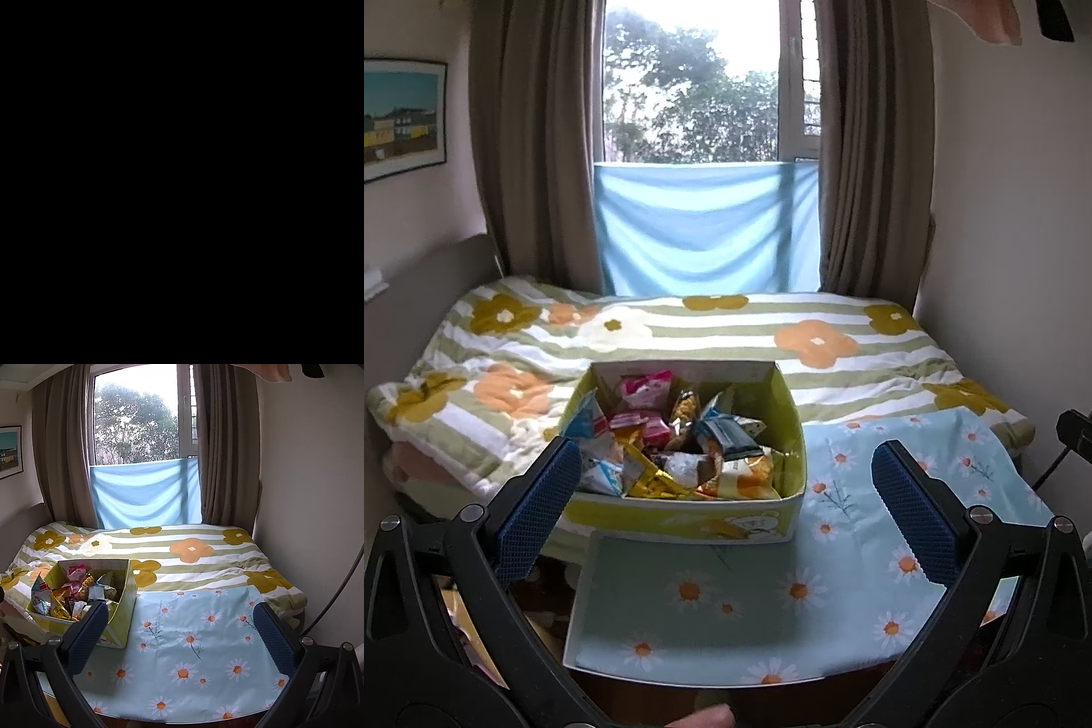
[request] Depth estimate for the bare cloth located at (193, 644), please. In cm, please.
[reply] 40.1 centimetres
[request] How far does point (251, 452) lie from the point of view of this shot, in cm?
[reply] 122.0 centimetres
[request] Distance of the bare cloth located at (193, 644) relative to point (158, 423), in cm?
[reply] 169.8 centimetres
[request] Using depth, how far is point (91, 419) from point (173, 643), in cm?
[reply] 186.2 centimetres
